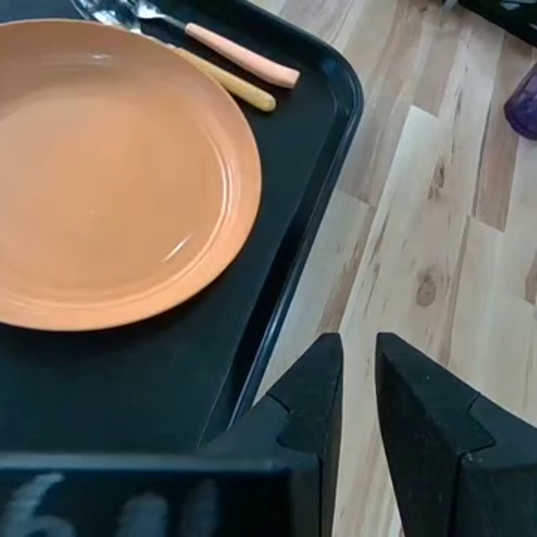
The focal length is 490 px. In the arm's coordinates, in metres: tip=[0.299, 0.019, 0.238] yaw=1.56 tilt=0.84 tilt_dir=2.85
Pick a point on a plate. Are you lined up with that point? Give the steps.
Plate: pixel (58, 157)
Where the gripper would land if it went straight down: (225, 455)
Gap right in the image ≈ -0.143 m
Gap up in the image ≈ 0.203 m
Image right, in the arm's axes = (cos(yaw), sin(yaw)) = (cos(1.56), sin(1.56)) = (0.011, 1.000)
Image up, in the arm's axes = (-sin(yaw), cos(yaw)) = (-1.000, 0.011)
Move = gap right × image right + gap up × image up = -0.143 × (0.011, 1.000) + 0.203 × (-1.000, 0.011) = (-0.205, -0.141) m
Target = tip + move = (0.299, 0.019) + (-0.205, -0.141) = (0.094, -0.122) m
Distance to move = √((-0.205)² + (-0.141)²) = 0.249 m
Lined up (within 0.02 m)? 0.249 ≥ 0.02, so no
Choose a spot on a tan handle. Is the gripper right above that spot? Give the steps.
Tan handle: pixel (264, 67)
Where the gripper would land if it went straight down: (225, 455)
Gap right in the image ≈ 0.004 m
Gap up in the image ≈ 0.333 m
Image right, in the arm's axes = (cos(yaw), sin(yaw)) = (cos(1.56), sin(1.56)) = (0.011, 1.000)
Image up, in the arm's axes = (-sin(yaw), cos(yaw)) = (-1.000, 0.011)
Move = gap right × image right + gap up × image up = 0.004 × (0.011, 1.000) + 0.333 × (-1.000, 0.011) = (-0.333, 0.008) m
Target = tip + move = (0.299, 0.019) + (-0.333, 0.008) = (-0.034, 0.027) m
Distance to move = √((-0.333)² + 0.008²) = 0.333 m
Lined up (within 0.02 m)? 0.333 ≥ 0.02, so no
